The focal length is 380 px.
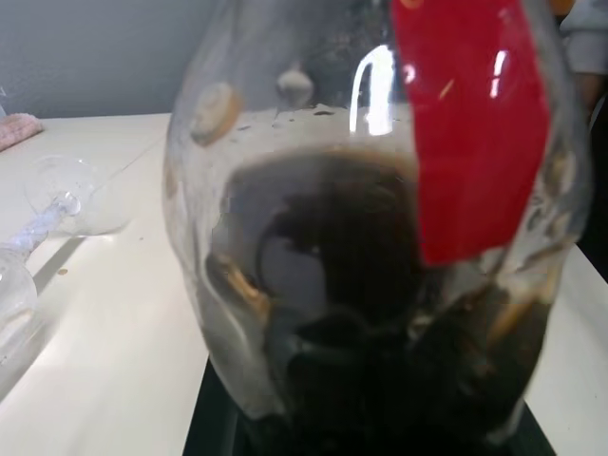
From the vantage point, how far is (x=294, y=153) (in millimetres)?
210

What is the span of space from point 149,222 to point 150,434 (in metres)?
0.190

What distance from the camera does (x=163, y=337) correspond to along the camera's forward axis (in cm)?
20.6

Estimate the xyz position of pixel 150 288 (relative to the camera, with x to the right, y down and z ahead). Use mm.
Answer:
(-100, 38, 243)

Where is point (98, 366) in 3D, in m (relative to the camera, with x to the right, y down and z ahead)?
(-0.106, 0.071, 0.191)

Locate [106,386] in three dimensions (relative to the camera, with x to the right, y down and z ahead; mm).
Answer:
(-96, 77, 181)

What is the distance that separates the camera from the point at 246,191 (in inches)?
6.23

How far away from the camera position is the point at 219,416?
0.229 feet

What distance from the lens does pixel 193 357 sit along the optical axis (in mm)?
194

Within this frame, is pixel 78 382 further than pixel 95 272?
No

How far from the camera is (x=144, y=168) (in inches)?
16.63

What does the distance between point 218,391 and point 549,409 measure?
6.36 inches

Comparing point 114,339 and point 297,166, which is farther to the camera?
point 114,339

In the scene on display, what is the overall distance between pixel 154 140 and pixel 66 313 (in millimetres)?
343

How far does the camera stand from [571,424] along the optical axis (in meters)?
0.159

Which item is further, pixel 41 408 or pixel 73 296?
pixel 73 296

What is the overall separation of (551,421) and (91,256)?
11.66 inches

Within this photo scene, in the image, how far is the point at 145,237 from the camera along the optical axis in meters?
0.294

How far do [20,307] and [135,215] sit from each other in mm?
140

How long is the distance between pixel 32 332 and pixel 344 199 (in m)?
0.193

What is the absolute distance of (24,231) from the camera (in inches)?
8.94
